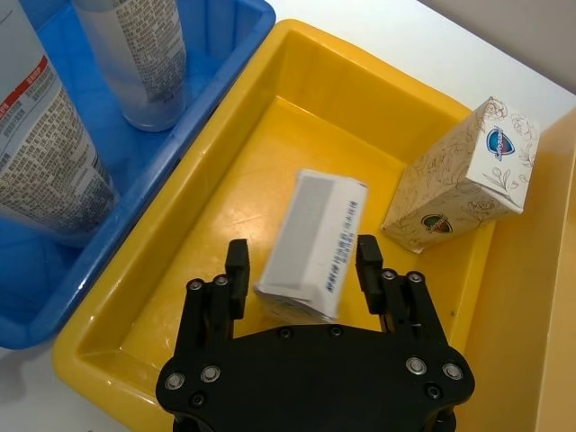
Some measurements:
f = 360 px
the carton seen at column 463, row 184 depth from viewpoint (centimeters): 18
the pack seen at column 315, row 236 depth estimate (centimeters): 16
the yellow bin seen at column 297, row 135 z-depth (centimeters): 28
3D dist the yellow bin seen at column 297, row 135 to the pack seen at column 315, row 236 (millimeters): 135
